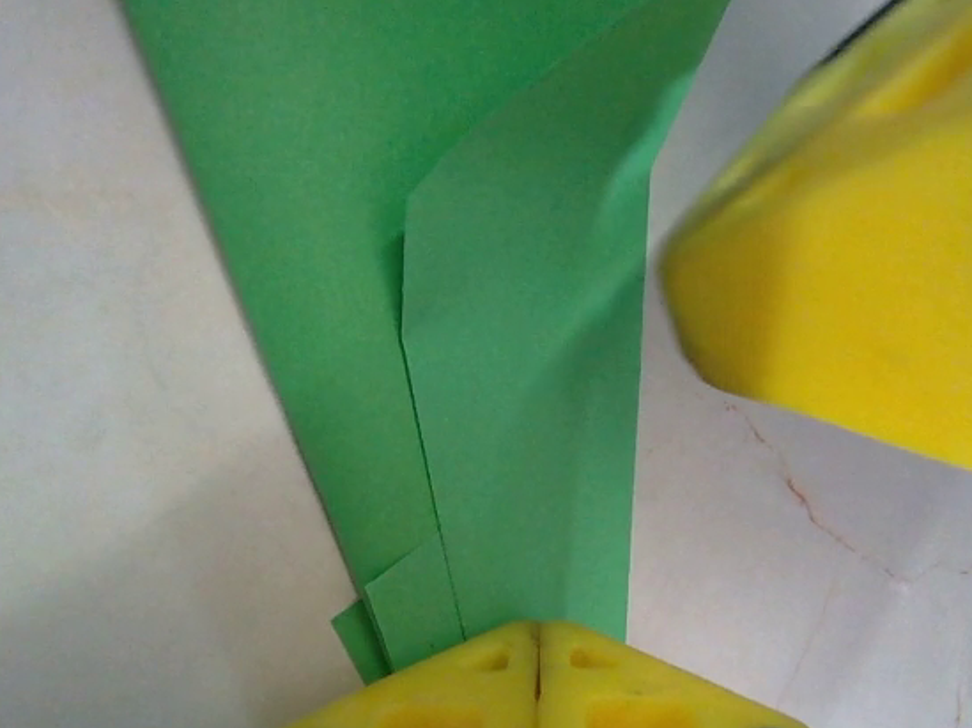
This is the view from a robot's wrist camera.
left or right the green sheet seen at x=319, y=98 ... Left.
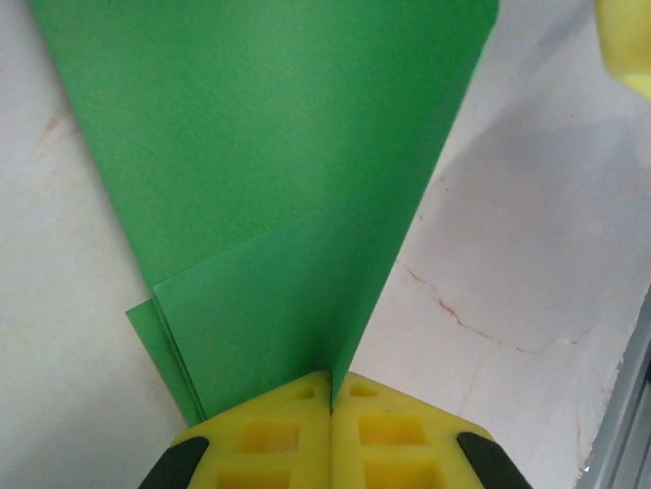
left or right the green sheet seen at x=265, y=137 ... Left.
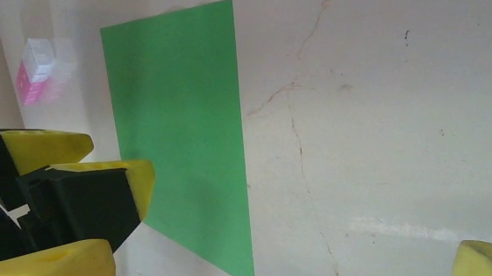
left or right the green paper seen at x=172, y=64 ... Left.
